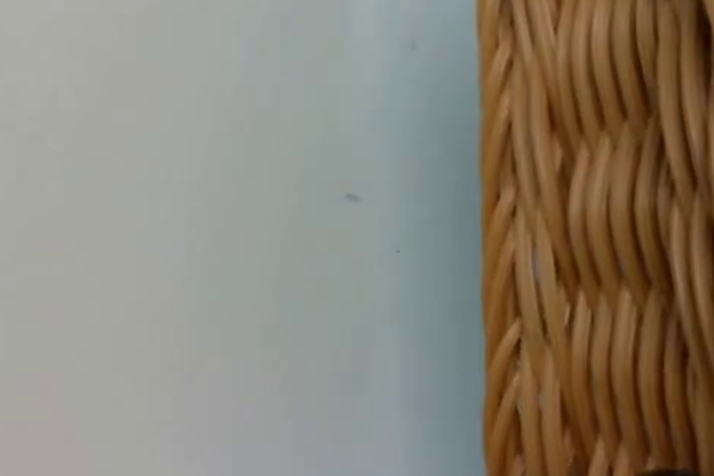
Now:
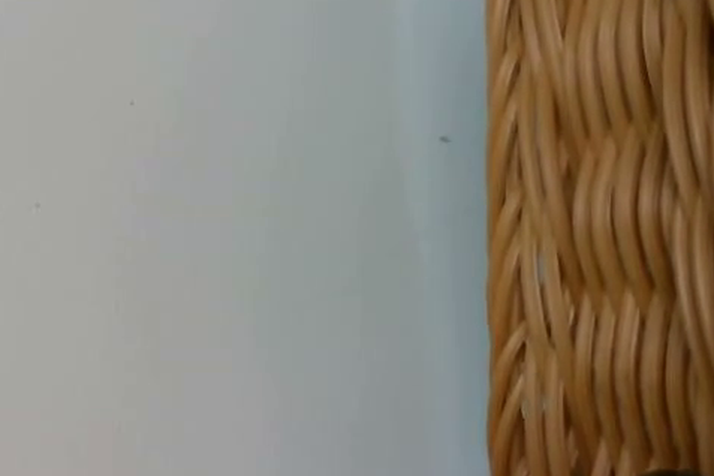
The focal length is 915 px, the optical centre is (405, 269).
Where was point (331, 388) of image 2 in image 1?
[181, 441]
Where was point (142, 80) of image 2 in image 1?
[19, 77]
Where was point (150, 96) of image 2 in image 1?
[24, 95]
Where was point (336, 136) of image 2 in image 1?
[230, 173]
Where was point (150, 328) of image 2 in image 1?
out of view
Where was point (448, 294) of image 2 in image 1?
[330, 356]
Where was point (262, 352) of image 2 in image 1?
[107, 391]
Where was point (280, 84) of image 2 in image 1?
[177, 108]
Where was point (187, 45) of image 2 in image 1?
[78, 50]
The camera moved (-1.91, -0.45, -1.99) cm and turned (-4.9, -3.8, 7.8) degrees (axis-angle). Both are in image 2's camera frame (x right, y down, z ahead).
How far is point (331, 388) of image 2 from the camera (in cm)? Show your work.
In image 1: (181, 441)
Lens distortion: small
With the camera's turn undone = (181, 441) rotated by (4.9, 3.8, -7.8) degrees = (266, 383)
Parallax in x = 266 - 331 = -65 px
Pixels from centre = 266 - 405 = -139 px
Depth = (focal length × move right - pixels from centre × move ahead) / parallax = (915 × (-1.91) - (-139) × (-1.99)) / (-65) = (-1747.65 - 276.61) / (-65) = -2024.26 / (-65) = 31.1 cm
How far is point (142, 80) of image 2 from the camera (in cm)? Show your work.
In image 1: (19, 77)
Lens distortion: small
With the camera's turn undone = (19, 77) rotated by (4.9, 3.8, -7.8) degrees = (55, 50)
Parallax in x = 55 - 142 = -87 px
Pixels from centre = 55 - 405 = -350 px
Depth = (focal length × move right - pixels from centre × move ahead) / parallax = (915 × (-1.91) - (-350) × (-1.99)) / (-87) = (-1747.65 - 696.5) / (-87) = -2444.15 / (-87) = 28.1 cm
